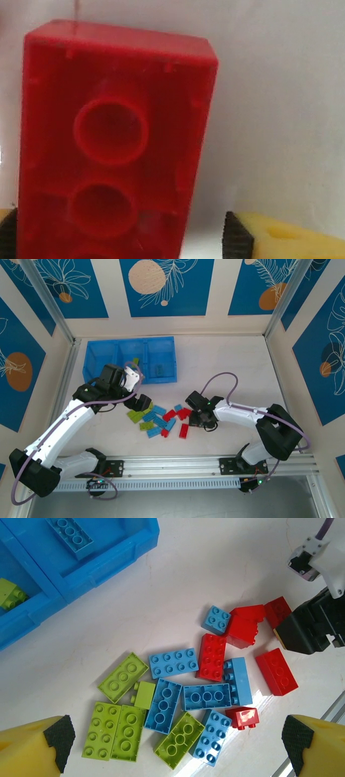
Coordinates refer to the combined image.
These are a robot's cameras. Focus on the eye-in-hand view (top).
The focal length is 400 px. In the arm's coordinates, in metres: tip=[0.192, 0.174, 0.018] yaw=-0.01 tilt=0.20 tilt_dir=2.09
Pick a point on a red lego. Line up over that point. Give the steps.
Red lego: pixel (113, 119)
Spot straight below the gripper: (124, 230)
Error right in the image ≈ -0.001 m
Error up in the image ≈ 0.030 m
Image right, in the arm's axes = (cos(yaw), sin(yaw)) = (cos(-0.01), sin(-0.01)) = (1.000, -0.010)
Image up, in the arm's axes = (-sin(yaw), cos(yaw)) = (0.010, 1.000)
Move = error right × image right + error up × image up = -0.001 × (1.000, -0.010) + 0.030 × (0.010, 1.000) = (-0.001, 0.030) m
New position = tip + move = (0.192, 0.174) + (-0.001, 0.030) = (0.191, 0.204) m
Length of the move = √((-0.001)² + 0.030²) = 0.030 m
Lined up before moving (within 0.02 m)? 0.030 ≥ 0.02, so no
